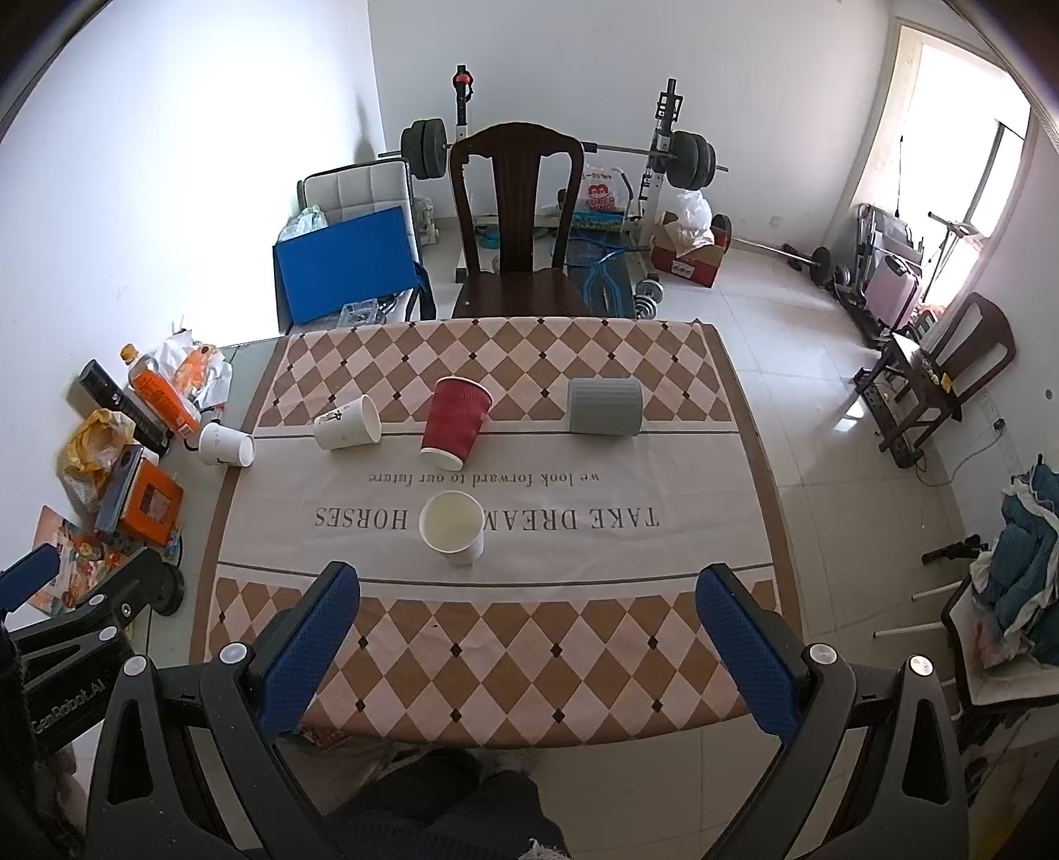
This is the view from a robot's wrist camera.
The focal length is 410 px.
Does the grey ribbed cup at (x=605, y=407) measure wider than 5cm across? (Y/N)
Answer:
Y
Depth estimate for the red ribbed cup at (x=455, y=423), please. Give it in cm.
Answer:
I'd say 54.7cm.
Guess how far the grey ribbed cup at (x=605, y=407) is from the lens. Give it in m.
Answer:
Close to 0.558m.
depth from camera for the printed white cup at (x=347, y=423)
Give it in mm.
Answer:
The camera is 553mm from the printed white cup at (x=347, y=423).
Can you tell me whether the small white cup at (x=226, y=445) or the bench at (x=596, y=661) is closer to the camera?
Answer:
the bench
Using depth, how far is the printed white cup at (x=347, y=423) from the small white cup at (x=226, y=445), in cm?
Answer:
23.3cm
